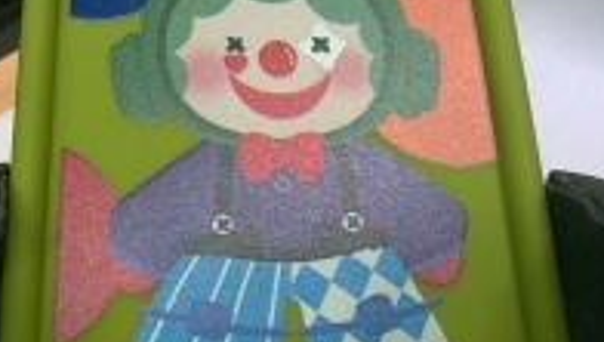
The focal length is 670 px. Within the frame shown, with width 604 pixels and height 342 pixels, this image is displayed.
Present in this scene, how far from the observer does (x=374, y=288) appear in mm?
85

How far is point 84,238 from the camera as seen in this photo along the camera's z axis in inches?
3.21

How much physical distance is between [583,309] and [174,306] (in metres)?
0.050

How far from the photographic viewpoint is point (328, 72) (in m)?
0.093

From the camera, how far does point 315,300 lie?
8.3 centimetres

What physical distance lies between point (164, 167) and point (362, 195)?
0.084 ft

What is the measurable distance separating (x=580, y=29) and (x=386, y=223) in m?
0.306

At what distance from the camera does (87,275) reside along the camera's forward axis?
0.263 ft

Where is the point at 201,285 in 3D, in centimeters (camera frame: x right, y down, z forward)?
(-1.2, 1.4, 8.1)

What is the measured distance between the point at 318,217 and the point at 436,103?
0.075 ft

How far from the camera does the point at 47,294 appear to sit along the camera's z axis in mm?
79

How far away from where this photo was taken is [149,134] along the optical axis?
0.087 m

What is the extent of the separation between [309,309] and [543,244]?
0.104 ft

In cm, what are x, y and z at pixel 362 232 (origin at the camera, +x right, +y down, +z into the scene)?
(0.7, 0.8, 8.7)

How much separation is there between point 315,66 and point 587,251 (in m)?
0.041

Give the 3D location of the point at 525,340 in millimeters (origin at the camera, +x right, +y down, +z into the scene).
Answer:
(28, 22, 89)

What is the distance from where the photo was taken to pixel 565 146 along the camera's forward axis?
0.985 feet

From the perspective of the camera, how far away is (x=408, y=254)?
87 mm
